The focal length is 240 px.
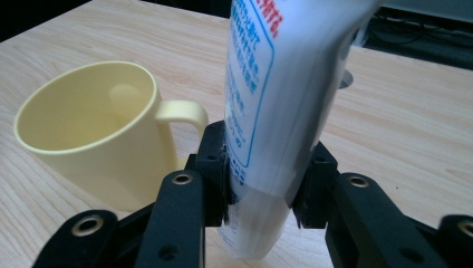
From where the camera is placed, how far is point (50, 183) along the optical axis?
0.771 ft

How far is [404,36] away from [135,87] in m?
1.88

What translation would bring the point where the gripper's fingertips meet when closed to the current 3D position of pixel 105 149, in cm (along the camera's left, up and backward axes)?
(8.1, -0.2, -2.2)

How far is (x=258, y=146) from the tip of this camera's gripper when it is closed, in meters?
0.05

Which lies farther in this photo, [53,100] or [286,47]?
[53,100]

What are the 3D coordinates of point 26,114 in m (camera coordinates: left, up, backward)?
(0.134, 0.012, -0.153)

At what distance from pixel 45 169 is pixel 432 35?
6.735ft

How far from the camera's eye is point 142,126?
14.4 centimetres

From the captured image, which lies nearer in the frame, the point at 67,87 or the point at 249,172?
the point at 249,172

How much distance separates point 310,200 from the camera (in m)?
0.08

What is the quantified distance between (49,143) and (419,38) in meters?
1.97

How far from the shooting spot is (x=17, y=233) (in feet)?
0.68

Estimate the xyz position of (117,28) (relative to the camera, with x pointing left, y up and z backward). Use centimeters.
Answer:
(21.5, 19.2, -43.9)

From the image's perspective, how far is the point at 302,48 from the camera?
46 millimetres

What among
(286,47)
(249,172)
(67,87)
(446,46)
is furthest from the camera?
(446,46)

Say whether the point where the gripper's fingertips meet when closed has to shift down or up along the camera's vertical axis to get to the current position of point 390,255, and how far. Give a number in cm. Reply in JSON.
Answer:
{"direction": "down", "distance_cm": 1.7}

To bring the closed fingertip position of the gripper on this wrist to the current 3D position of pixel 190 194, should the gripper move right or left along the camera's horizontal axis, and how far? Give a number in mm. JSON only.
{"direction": "left", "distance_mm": 21}

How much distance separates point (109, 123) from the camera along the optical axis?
211 mm

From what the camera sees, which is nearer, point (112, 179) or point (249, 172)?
point (249, 172)

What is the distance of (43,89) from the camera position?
0.17 metres

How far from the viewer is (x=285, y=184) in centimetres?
7.2

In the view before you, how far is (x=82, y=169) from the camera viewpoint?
0.458 feet

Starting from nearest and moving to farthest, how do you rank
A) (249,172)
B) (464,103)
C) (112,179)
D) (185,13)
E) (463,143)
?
(249,172) < (112,179) < (463,143) < (464,103) < (185,13)

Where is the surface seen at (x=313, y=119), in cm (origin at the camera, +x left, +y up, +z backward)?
(-1.8, 0.3, -5.7)

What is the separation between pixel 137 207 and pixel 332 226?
0.17m

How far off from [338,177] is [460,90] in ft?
1.04

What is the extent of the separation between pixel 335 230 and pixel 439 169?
0.21 metres
